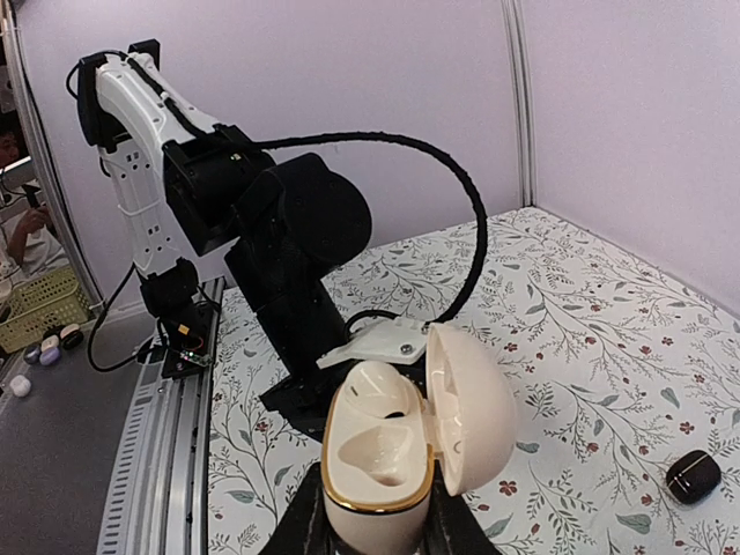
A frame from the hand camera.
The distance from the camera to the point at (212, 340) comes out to 587 mm.
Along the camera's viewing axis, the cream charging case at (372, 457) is 74 mm out.
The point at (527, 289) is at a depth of 569 mm.
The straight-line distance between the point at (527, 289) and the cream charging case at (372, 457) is 550 mm.
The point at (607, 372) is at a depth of 386 mm.
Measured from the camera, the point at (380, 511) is 60 mm away.
